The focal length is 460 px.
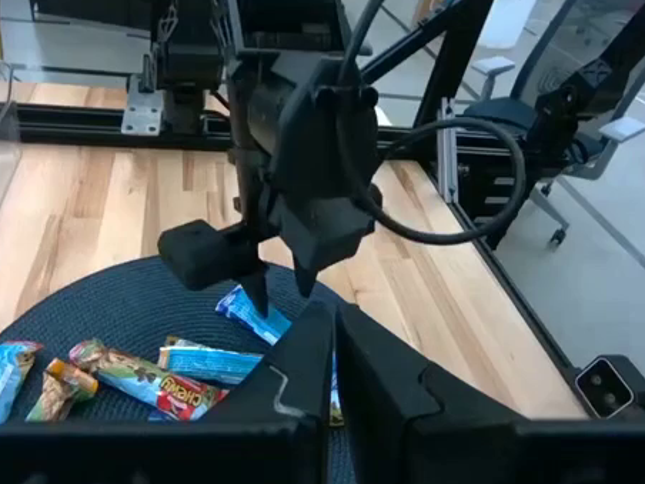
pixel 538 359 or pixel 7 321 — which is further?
pixel 538 359

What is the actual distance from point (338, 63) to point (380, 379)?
19.8 cm

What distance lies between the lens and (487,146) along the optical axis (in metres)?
0.785

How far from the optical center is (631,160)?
3.039 metres

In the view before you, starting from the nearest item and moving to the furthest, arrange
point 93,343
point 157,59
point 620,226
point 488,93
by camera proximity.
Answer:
point 93,343, point 157,59, point 488,93, point 620,226

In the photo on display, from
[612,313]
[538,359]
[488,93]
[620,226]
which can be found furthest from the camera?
[620,226]

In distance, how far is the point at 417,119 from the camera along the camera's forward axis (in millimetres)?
711

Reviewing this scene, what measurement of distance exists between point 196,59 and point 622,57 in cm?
63.8

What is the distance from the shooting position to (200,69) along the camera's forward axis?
1.824 ft

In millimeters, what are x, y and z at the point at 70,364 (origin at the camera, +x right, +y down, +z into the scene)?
(-197, 96, 347)

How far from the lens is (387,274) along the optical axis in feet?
1.725

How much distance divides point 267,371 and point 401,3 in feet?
16.177

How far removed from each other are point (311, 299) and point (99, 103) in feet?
1.530

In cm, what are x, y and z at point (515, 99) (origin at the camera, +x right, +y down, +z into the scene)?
(92.2, -68.6, 227.6)

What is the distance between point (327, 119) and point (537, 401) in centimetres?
34.7

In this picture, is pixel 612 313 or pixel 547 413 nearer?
pixel 547 413

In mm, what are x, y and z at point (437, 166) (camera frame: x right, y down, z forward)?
(169, -113, 701)

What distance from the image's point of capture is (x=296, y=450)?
35 mm

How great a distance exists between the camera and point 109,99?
68.6cm

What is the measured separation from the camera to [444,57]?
636mm

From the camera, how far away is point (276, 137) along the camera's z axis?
0.244 meters

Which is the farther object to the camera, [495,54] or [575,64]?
[495,54]

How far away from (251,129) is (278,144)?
42mm
